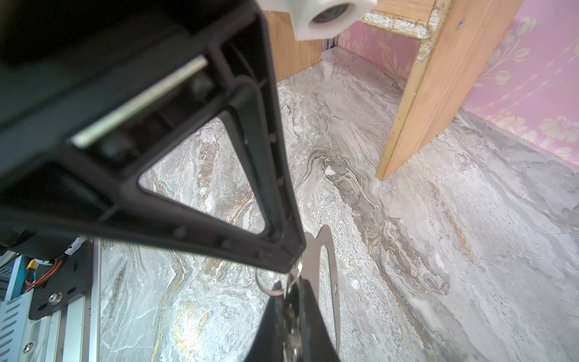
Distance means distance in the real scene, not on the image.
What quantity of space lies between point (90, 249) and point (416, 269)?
0.488m

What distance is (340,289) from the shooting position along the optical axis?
26.0cm

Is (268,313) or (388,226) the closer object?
(268,313)

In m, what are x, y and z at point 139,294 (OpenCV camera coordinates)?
(-0.211, 0.154, 0.282)

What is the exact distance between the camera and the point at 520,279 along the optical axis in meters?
0.247

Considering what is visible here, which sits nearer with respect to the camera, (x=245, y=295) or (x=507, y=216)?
(x=245, y=295)

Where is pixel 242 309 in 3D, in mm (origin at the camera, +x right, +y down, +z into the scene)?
(-61, 159, 259)

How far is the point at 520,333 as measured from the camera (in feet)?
0.719

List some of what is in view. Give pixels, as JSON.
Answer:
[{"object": "silver ring", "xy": [270, 283]}]

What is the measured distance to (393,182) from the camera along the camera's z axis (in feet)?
1.133

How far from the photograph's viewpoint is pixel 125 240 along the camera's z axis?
0.138 feet

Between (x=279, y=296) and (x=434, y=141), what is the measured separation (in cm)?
42.8

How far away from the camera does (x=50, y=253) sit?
30.1 cm

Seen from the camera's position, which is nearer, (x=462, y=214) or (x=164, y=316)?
(x=164, y=316)

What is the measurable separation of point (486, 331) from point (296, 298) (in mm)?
278

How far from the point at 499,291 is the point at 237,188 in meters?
0.384

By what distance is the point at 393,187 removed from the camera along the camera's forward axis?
33.9 cm

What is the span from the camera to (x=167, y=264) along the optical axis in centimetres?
30.3
